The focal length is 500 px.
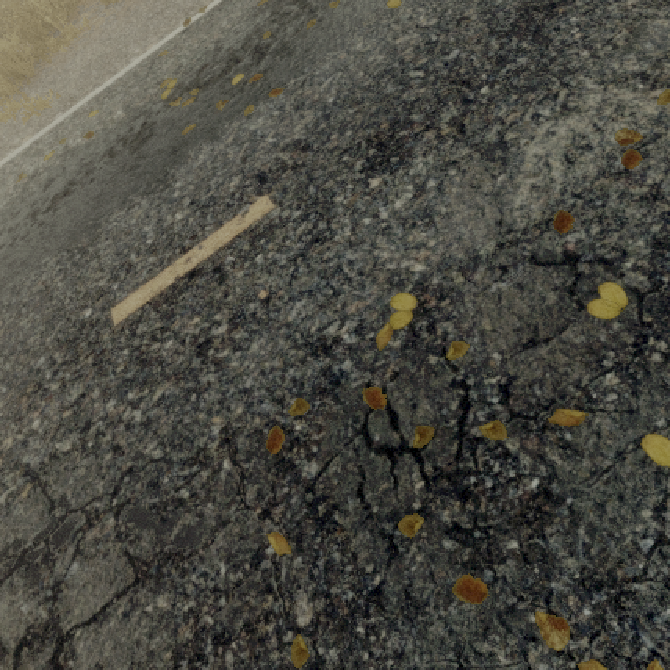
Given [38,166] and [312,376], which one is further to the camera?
[38,166]

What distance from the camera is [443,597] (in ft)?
7.85

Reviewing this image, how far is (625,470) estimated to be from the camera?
2278mm

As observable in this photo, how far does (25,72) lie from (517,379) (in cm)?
826

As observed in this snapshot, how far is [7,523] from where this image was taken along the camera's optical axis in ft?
11.5

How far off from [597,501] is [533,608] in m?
0.53

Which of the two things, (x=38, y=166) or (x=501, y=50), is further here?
(x=38, y=166)

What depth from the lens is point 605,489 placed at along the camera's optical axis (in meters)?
2.28

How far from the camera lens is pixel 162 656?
2.79m

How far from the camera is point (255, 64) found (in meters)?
4.62

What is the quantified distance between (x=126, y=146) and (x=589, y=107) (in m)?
4.23

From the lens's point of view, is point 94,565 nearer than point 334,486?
No

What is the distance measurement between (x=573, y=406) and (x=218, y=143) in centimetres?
352

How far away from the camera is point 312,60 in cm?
427

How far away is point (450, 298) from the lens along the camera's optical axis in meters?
2.87

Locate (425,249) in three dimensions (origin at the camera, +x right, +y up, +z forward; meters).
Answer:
(0.56, 0.54, 3.05)

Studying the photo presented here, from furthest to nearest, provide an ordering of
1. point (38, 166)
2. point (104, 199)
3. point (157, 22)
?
point (157, 22)
point (38, 166)
point (104, 199)

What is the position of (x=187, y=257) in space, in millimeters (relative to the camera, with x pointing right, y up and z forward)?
(-1133, 614, 3838)

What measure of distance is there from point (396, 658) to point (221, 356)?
189cm

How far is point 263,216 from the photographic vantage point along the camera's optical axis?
3.69m

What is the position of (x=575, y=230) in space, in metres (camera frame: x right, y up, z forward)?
(1.35, 0.59, 2.72)

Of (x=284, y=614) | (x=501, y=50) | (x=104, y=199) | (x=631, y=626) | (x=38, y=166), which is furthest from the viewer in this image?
(x=38, y=166)

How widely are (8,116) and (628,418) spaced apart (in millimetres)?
8204
